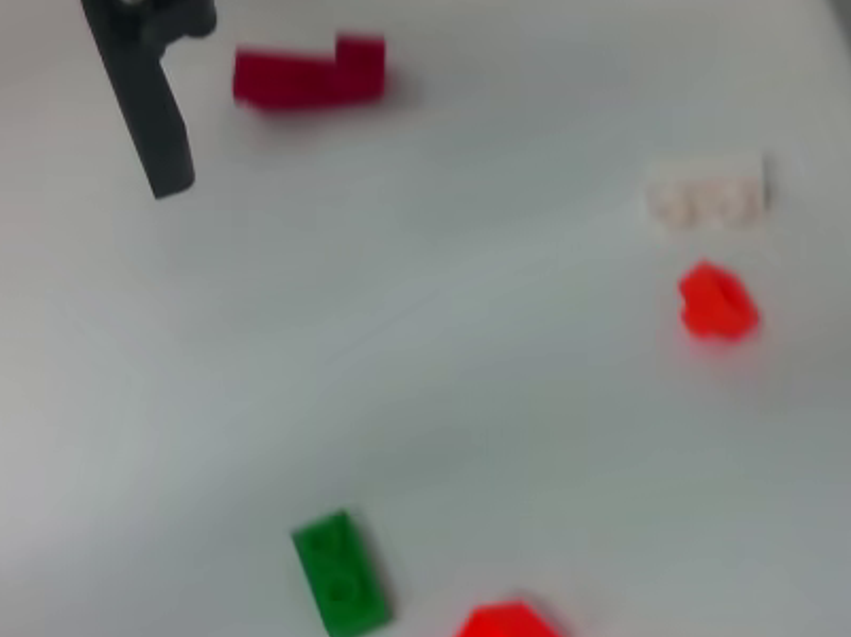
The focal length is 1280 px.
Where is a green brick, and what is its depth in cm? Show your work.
Pixel: (346, 587)
Edge pixels: (311, 589), (370, 566)
Span in the image = sqrt((370 - 311)^2 + (589 - 566)^2) = 63 px
Real span: about 1.6 cm
Depth = focal length * real span / span in the image = 1280 * 1.6 / 63 = 32.5 cm
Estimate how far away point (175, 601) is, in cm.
34.0
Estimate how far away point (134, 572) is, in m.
0.348
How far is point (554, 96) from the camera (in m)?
0.392
